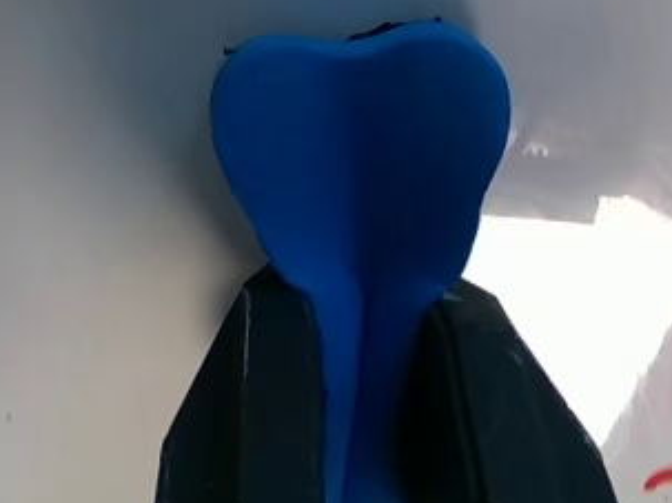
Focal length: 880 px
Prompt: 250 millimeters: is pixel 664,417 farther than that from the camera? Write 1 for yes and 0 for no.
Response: 0

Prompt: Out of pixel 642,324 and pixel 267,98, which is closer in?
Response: Pixel 267,98

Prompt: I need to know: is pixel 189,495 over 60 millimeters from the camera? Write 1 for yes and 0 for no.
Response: 1

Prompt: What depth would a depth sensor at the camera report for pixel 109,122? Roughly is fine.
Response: 122 millimeters

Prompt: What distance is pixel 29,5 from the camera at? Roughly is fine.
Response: 113 millimeters

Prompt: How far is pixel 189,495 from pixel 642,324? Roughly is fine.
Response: 85 millimeters

